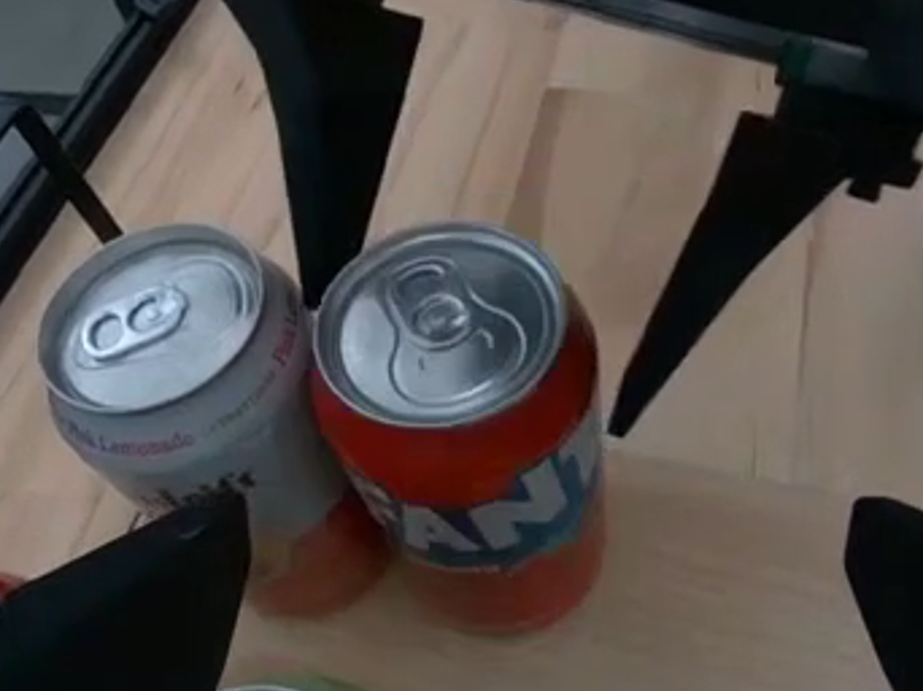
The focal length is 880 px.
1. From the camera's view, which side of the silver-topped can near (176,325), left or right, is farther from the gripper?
left
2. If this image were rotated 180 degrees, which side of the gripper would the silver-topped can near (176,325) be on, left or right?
right
